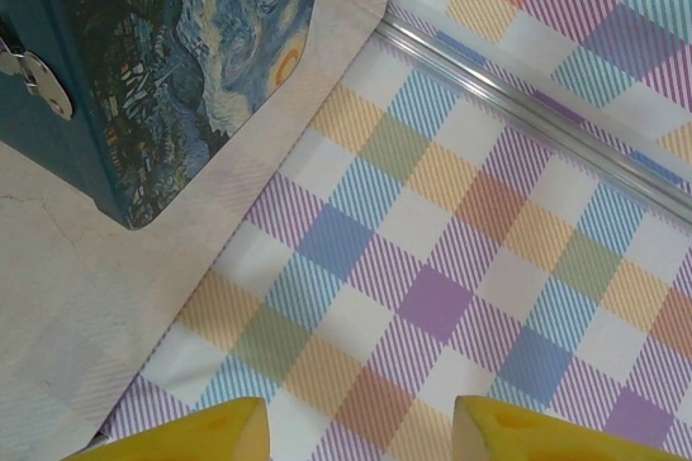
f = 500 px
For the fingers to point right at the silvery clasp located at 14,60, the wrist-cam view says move up.
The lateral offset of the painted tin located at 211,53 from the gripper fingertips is 5.0 centimeters left.
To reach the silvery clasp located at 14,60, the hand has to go left.
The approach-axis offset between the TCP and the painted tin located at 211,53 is 11.2 centimeters.
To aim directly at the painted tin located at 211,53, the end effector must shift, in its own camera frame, up.
